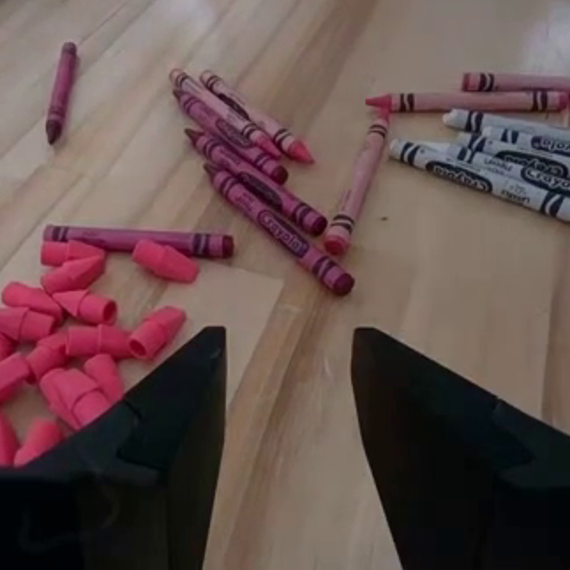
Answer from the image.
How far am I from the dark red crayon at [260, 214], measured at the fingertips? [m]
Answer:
0.130 m.
